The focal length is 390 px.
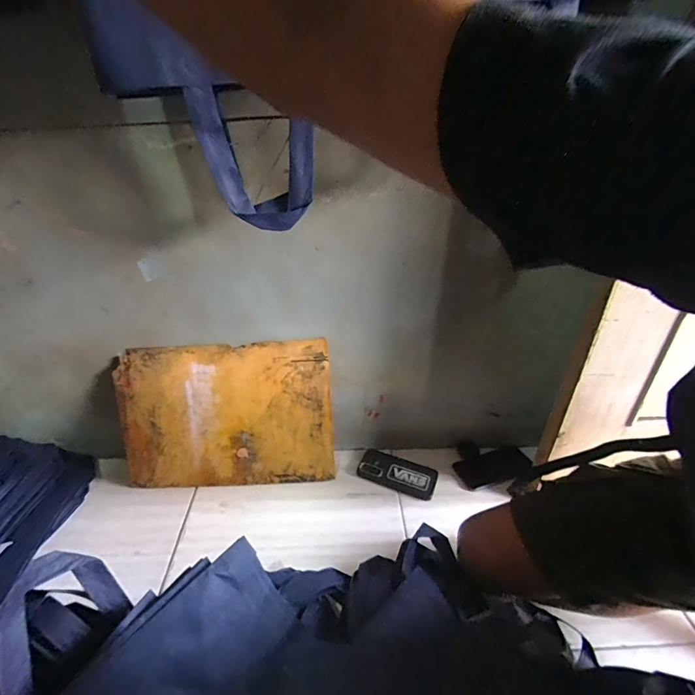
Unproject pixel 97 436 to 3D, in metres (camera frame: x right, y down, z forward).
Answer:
(-0.522, 0.185, 0.816)

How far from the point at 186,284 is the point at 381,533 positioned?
0.552 m

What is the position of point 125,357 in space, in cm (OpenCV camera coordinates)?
(-41.2, 1.9, 72.5)

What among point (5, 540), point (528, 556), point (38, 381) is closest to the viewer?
point (528, 556)

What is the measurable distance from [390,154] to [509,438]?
0.829 metres

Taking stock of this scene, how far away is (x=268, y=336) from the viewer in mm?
724

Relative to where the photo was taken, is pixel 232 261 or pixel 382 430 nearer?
pixel 232 261

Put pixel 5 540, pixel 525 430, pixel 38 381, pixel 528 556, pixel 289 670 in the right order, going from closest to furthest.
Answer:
pixel 289 670 < pixel 528 556 < pixel 5 540 < pixel 38 381 < pixel 525 430

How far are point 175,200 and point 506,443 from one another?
819 millimetres

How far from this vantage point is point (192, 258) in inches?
25.33

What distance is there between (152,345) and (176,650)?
0.472 meters

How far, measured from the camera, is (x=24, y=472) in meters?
0.718

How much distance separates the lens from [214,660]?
1.427 feet

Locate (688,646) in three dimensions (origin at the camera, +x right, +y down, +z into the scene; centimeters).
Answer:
(48.6, 42.6, 55.6)

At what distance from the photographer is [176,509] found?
73.8cm

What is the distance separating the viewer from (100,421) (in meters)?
0.797

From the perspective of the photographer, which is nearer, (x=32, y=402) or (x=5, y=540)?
(x=5, y=540)

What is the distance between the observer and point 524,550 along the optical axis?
1.841 ft

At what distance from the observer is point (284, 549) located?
2.208ft

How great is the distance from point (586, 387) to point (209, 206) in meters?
0.658

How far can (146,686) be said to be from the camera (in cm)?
40.5

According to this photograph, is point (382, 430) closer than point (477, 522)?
No

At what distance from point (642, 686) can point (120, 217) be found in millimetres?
908
